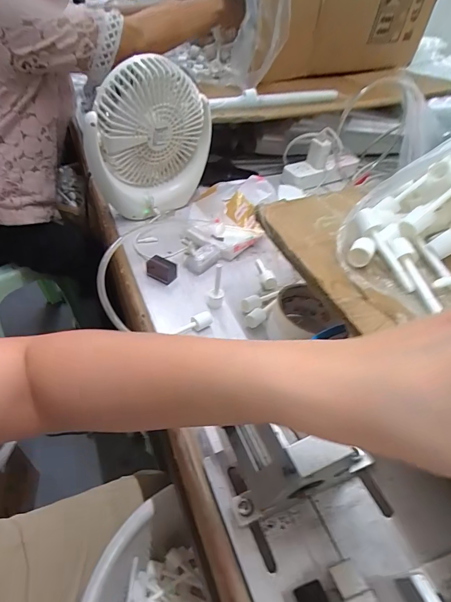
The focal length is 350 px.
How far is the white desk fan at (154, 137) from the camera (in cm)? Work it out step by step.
Edges: (144, 54), (144, 220)
Real span ≈ 25.5 cm
Apparent span = 220 − 54 = 166 px
Depth = focal length × real span ÷ apparent span = 350 × 25.5 ÷ 166 = 53.8 cm
